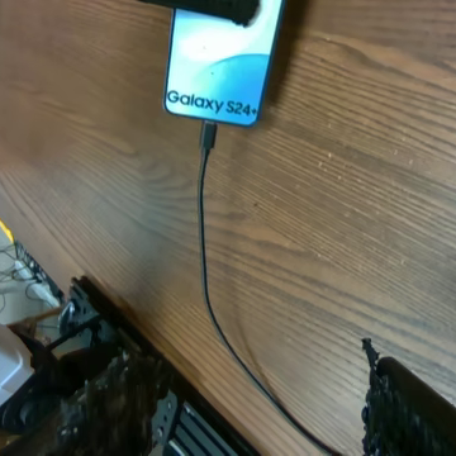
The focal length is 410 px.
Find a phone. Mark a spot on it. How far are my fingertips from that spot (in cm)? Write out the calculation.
Where the fingertips would meet: at (265, 377), depth ≈ 9.5 cm
Phone: at (221, 57), depth ≈ 30.3 cm
Ahead = object depth - fingertip depth = 30.3 - 9.5 = 20.8 cm
Right of the fingertips ≈ -3.3 cm
Down from the fingertips ≈ -15.9 cm
Total distance = sqrt(ahead^2 + right^2 + down^2) = sqrt(20.8^2 + (-3.3)^2 + (-15.9)^2) = 26.4 cm
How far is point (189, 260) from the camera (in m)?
0.434
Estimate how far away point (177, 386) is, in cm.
44.3
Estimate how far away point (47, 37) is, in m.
0.600
